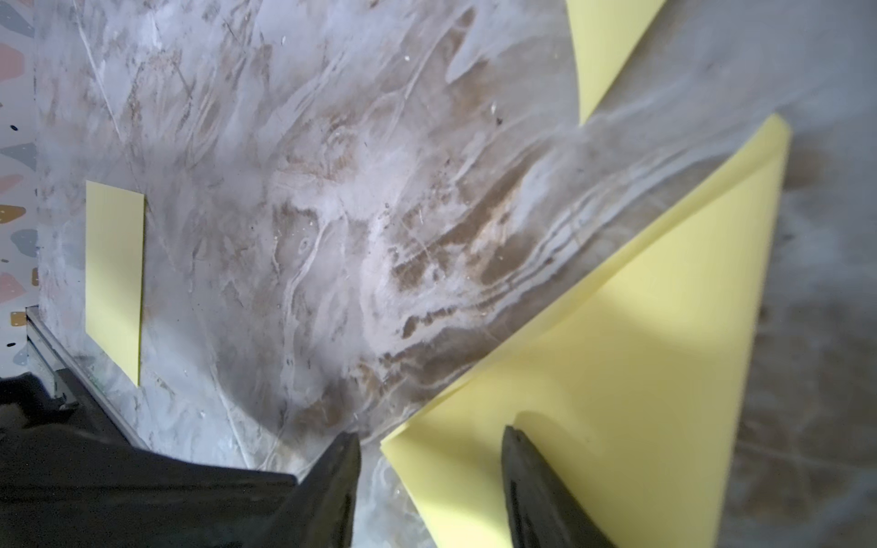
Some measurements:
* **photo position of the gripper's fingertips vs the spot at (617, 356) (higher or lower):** Lower.
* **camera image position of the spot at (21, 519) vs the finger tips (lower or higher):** Lower.
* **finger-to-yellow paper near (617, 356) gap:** 58 mm.
